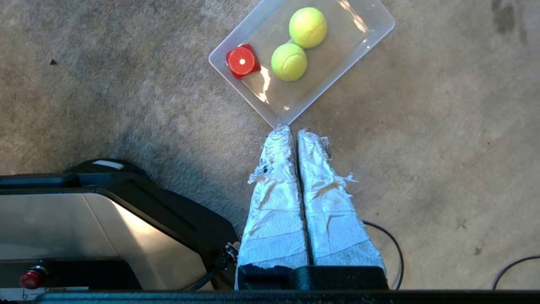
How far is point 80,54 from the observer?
526mm

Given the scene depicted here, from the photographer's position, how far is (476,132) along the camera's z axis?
56.6 cm

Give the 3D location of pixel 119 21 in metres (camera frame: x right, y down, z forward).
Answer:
(-0.288, -0.247, 0.509)

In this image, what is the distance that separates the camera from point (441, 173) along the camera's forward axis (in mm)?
592

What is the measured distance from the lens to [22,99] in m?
0.550

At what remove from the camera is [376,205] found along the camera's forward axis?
613 mm

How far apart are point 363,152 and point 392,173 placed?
0.083 metres

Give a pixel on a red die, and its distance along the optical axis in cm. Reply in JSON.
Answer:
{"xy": [242, 61], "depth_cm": 47.6}

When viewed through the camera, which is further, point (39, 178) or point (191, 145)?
point (191, 145)

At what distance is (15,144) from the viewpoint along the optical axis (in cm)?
57.6

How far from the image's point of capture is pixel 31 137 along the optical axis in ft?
1.874

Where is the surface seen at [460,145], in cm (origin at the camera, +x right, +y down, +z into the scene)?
(40.2, -1.5, 57.5)

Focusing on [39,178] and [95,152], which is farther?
[95,152]

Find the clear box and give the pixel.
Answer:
(371, 40)

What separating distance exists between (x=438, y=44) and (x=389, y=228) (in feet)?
1.325

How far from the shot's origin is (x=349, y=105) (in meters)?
0.549

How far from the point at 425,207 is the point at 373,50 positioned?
37.0cm

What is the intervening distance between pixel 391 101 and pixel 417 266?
41.9cm

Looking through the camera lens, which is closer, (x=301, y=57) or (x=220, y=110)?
(x=301, y=57)
